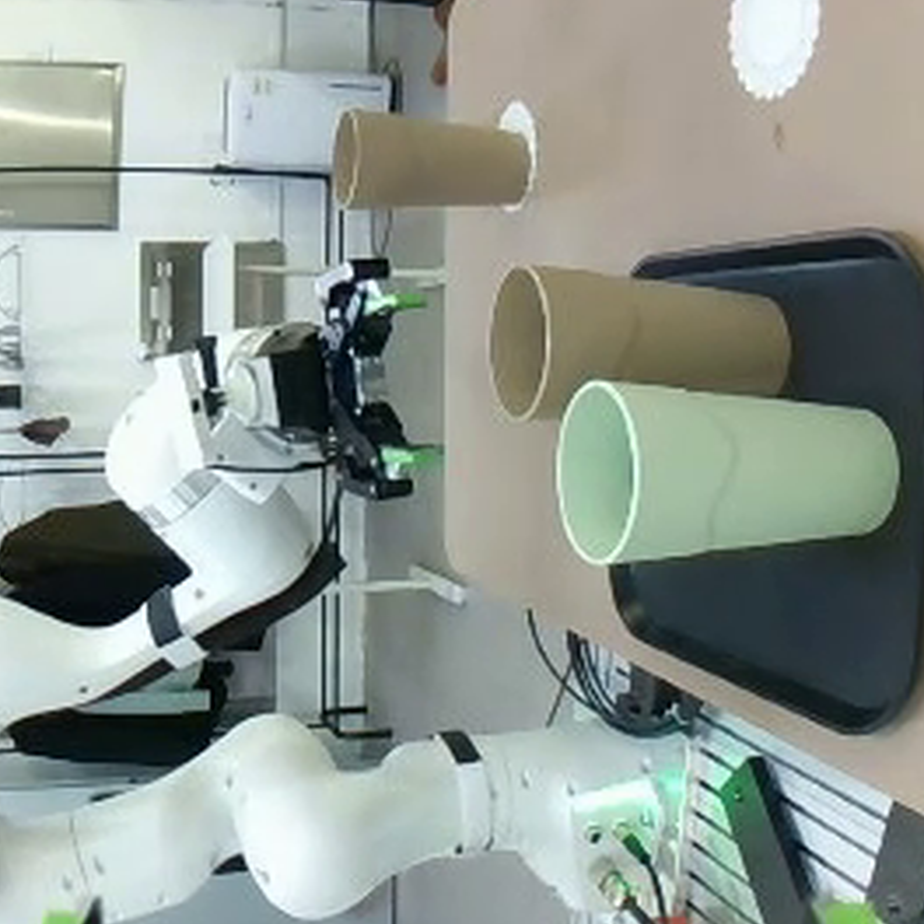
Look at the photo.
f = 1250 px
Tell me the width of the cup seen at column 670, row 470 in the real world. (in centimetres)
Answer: The cup seen at column 670, row 470: about 7.2 centimeters.
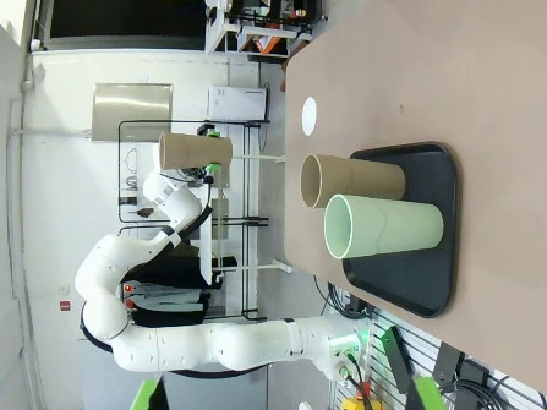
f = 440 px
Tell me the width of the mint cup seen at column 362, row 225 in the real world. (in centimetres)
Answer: The mint cup seen at column 362, row 225: about 7.2 centimeters.
